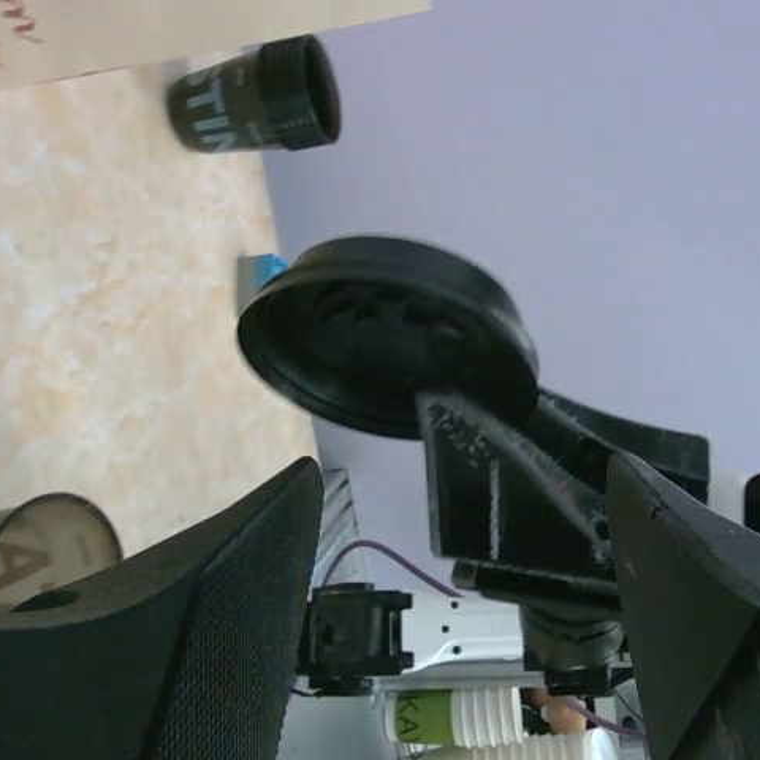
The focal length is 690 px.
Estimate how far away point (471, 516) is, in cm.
25.0
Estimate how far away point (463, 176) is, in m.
0.78
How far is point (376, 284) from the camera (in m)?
0.18
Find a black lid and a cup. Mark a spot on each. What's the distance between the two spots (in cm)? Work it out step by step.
Black lid: at (380, 323), depth ≈ 19.5 cm
Cup: at (254, 103), depth ≈ 55.8 cm
Offset in the image plane ≈ 25.7 cm
Depth offset = 55.8 − 19.5 = 36.3 cm
Straight-line distance = √(offset in the image plane² + depth offset²) = √(25.7² + 36.3²) = 44.5 cm
